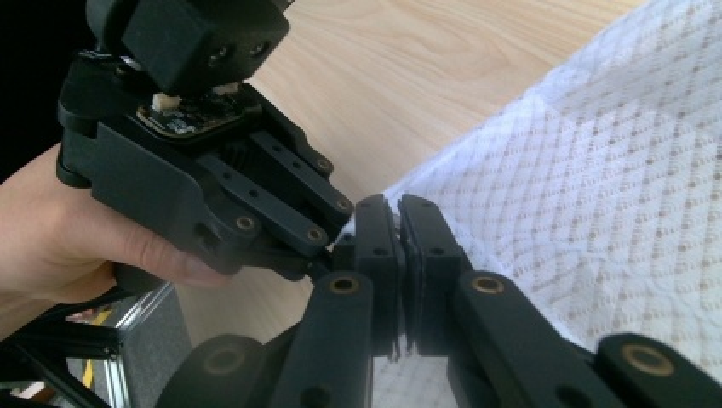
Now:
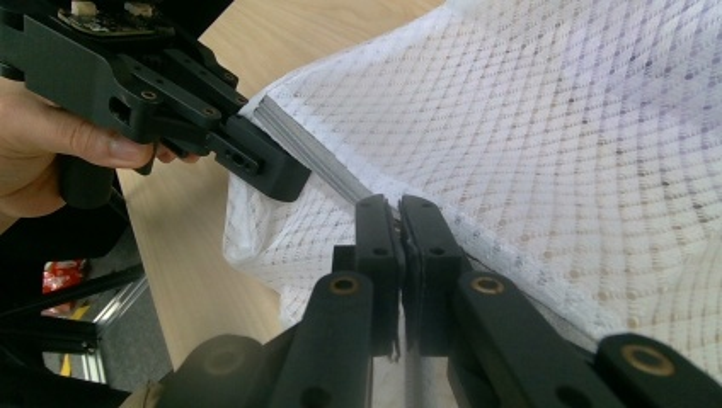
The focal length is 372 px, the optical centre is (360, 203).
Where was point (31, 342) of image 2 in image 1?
[55, 347]
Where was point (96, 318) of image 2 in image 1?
[118, 323]
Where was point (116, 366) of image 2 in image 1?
[137, 373]
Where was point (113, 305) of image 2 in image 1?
[135, 310]
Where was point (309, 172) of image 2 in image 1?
hidden
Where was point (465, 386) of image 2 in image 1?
on the gripper
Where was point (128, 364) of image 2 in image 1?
[149, 372]
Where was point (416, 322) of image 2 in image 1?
on the gripper
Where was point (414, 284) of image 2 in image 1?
on the gripper
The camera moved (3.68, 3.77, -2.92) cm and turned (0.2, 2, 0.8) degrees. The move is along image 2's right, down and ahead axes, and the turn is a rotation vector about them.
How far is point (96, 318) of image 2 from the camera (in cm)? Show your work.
Same point in image 1: (118, 323)
Lens distortion: small
Corrected for the turn = (118, 323) rotated by (-0.2, -2, -0.8) degrees = (101, 331)
Disparity in y = 331 - 318 = 13 px
Pixels from centre = 331 - 203 = 128 px
Depth = (focal length × move down - pixels from centre × move ahead) / disparity = (372 × 3.77 - 128 × (-2.92)) / 13 = (1402.44 - (-373.76)) / 13 = 1776.2 / 13 = 136.6 cm
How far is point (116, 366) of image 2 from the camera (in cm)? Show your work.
Same point in image 1: (137, 373)
Lens distortion: small
Corrected for the turn = (137, 373) rotated by (-0.2, -2, -0.8) degrees = (121, 382)
Disparity in y = 382 - 366 = 16 px
Pixels from centre = 382 - 203 = 179 px
Depth = (focal length × move down - pixels from centre × move ahead) / disparity = (372 × 3.77 - 179 × (-2.92)) / 16 = (1402.44 - (-522.68)) / 16 = 1925.12 / 16 = 120.3 cm
